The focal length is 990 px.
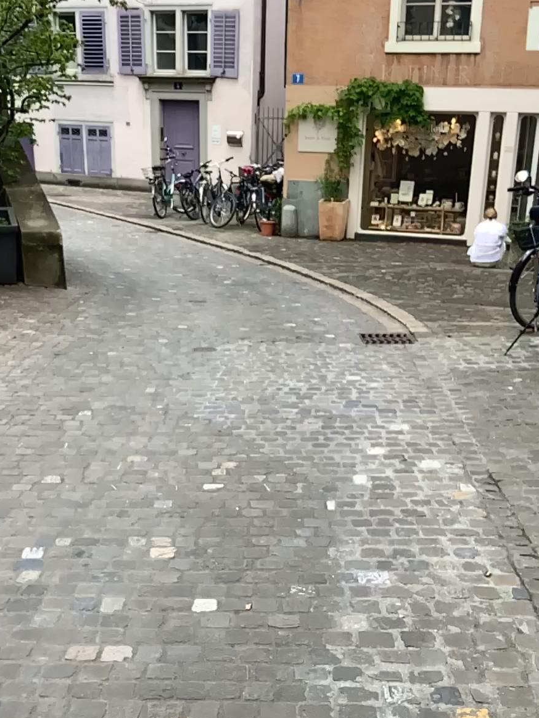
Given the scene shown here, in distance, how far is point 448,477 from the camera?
4.35 meters

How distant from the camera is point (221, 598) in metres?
3.23

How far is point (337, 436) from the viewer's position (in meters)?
4.93

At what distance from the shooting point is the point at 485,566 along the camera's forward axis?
11.5 feet

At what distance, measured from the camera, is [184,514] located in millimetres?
3936

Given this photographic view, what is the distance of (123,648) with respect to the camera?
114 inches

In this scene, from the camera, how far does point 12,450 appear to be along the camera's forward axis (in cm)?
472

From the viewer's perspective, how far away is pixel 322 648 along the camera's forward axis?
2.91 meters
